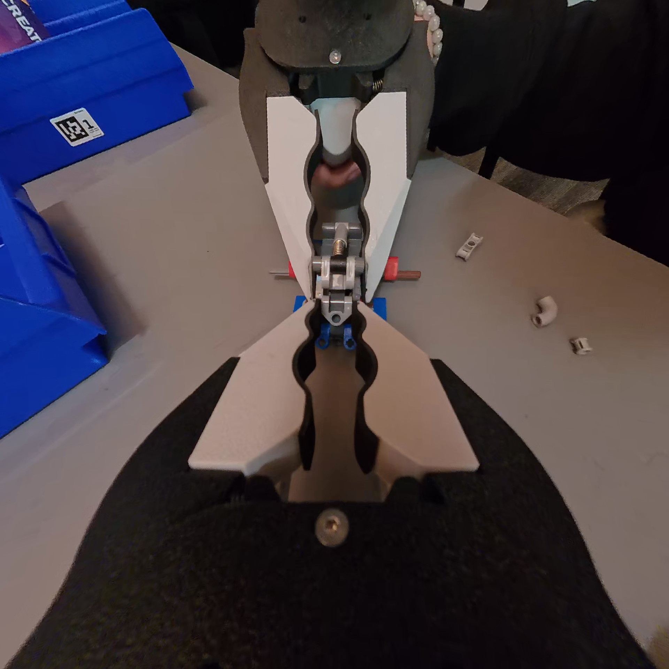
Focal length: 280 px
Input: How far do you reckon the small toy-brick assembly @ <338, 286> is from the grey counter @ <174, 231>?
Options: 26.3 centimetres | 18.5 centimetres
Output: 18.5 centimetres
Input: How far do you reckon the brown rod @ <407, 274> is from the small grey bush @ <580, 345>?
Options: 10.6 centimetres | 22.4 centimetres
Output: 10.6 centimetres
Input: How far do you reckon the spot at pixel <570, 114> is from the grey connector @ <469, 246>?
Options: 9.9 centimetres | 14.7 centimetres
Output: 14.7 centimetres
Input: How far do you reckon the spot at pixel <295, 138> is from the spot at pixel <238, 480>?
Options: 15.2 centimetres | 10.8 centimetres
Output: 15.2 centimetres
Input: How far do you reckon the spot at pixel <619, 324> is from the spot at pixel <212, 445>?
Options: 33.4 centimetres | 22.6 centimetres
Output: 22.6 centimetres
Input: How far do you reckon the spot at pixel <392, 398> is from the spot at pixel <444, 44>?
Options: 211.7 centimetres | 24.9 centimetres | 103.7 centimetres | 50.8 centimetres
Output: 24.9 centimetres
